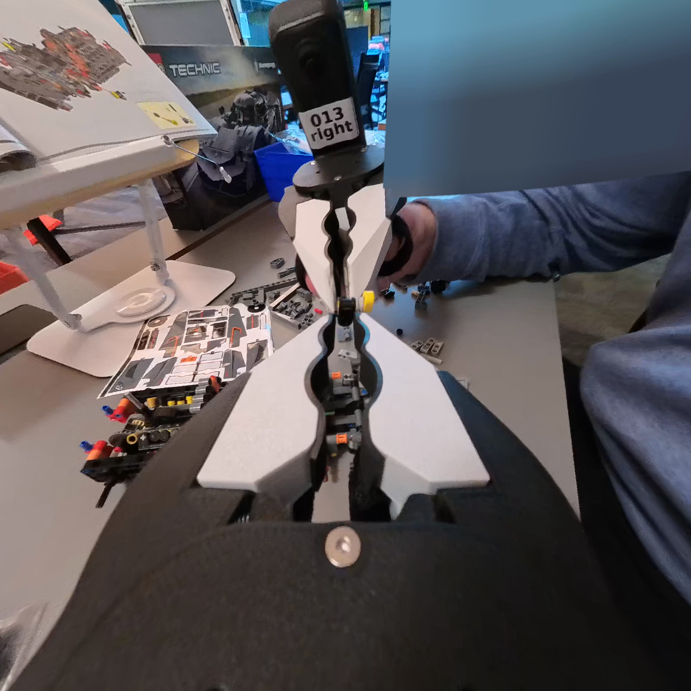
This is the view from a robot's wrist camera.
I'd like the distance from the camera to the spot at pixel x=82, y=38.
31.7 cm

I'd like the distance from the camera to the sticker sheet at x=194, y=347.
33.6 cm

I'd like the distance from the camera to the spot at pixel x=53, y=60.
28.5 cm

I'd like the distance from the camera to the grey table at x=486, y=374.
29.4 cm

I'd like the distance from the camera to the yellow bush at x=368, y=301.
13.9 cm

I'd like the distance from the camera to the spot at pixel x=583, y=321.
145.9 cm

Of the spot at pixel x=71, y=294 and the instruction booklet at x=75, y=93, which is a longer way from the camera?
The spot at pixel x=71, y=294

